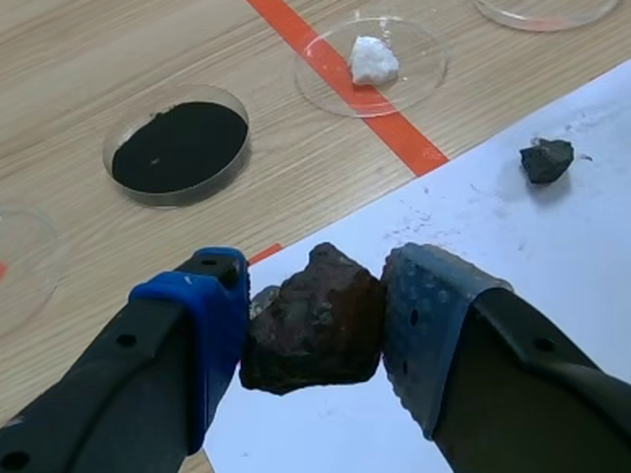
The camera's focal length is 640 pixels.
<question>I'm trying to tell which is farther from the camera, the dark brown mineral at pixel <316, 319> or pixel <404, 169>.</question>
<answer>Pixel <404, 169>.</answer>
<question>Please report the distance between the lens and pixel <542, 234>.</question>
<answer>31.6 cm.</answer>
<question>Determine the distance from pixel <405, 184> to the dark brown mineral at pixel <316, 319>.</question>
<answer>22.0 cm.</answer>
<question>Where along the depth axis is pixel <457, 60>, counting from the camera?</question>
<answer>39.9 cm.</answer>
